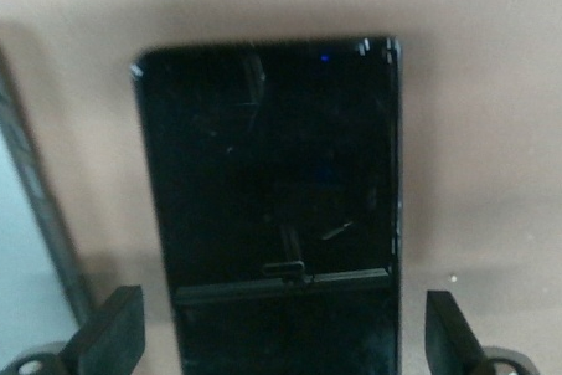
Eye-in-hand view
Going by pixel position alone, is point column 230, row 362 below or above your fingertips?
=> below
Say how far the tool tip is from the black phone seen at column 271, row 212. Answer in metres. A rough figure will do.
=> 0.05 metres
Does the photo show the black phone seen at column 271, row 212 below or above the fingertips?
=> above
